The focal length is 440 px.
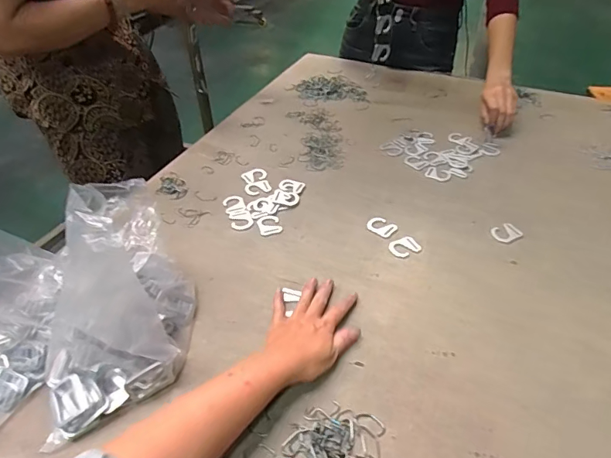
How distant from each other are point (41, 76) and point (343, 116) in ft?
2.086

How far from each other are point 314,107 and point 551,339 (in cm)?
72.2

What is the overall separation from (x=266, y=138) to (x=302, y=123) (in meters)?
0.098

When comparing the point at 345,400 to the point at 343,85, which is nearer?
the point at 345,400

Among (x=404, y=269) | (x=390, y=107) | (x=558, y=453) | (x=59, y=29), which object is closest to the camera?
(x=558, y=453)

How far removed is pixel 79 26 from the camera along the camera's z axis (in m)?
0.816

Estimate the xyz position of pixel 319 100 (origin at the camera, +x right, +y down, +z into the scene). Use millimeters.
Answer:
(35, -315, 1073)

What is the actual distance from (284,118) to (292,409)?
0.687m

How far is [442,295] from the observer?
60.5 centimetres

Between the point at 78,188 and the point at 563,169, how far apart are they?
31.90 inches

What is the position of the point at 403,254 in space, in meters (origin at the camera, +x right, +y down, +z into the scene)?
(0.148, 0.039, 0.661)

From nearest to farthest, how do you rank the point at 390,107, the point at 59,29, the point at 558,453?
the point at 558,453, the point at 59,29, the point at 390,107

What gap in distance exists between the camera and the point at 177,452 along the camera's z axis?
0.358m

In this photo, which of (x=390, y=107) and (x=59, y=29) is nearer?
(x=59, y=29)

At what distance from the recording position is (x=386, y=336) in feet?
1.838

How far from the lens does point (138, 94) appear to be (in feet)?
3.274

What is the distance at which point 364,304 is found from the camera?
1.962ft

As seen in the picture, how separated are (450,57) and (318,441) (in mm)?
1109

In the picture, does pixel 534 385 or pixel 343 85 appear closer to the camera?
pixel 534 385

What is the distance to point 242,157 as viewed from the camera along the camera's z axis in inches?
35.15

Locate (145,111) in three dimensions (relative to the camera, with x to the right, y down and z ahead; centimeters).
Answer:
(-38.0, -27.7, 103.3)

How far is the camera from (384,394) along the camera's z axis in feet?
1.617

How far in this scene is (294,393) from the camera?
1.638ft
